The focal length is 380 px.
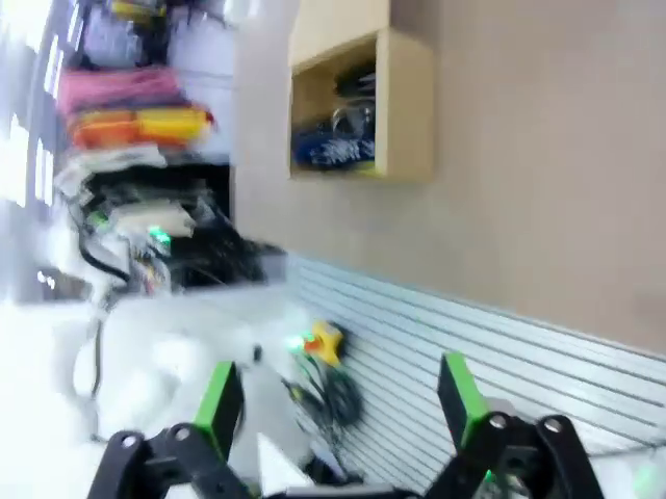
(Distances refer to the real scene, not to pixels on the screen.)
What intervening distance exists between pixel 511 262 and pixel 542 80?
205 mm

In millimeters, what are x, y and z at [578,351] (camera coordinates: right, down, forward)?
(334, 131, 429)

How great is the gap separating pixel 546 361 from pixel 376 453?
1.697ft

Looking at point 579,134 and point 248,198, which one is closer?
point 579,134

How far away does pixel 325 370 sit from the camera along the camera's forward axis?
3.000ft

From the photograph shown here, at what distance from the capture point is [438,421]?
2.143ft

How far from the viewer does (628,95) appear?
0.25 metres

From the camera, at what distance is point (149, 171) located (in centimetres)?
175.7

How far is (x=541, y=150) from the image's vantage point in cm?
34.4

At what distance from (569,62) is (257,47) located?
0.80 meters

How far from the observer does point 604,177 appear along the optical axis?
290 mm

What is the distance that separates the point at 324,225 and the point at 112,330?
147.0 cm

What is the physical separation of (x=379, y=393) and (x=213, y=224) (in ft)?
6.71

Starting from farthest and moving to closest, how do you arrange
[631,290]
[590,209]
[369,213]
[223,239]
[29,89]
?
[29,89]
[223,239]
[369,213]
[590,209]
[631,290]

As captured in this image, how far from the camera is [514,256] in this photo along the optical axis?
38.4cm

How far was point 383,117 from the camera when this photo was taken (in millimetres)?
414

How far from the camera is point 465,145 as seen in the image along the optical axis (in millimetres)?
425

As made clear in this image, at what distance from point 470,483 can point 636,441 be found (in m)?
0.49

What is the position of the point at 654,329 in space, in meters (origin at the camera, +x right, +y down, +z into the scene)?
(0.294, 0.067, 0.252)

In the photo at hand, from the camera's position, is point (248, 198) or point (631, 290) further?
point (248, 198)

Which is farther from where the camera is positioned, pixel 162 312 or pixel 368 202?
pixel 162 312

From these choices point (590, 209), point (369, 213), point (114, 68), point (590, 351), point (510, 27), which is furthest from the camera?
point (114, 68)

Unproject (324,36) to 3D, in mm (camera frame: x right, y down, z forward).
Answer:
(-16, -331, 500)
